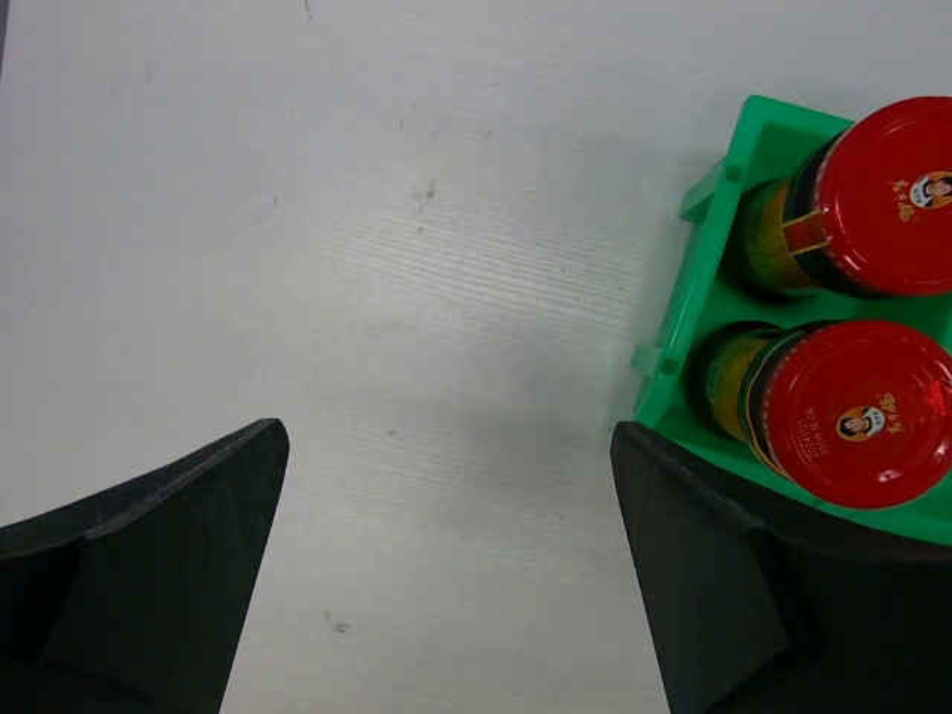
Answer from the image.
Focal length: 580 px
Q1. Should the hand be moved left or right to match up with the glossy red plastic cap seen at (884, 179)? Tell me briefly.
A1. Should be right.

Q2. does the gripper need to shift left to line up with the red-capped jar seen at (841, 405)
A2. Nope.

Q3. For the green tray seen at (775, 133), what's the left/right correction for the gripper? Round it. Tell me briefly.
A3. 14cm right to line up with the green tray.

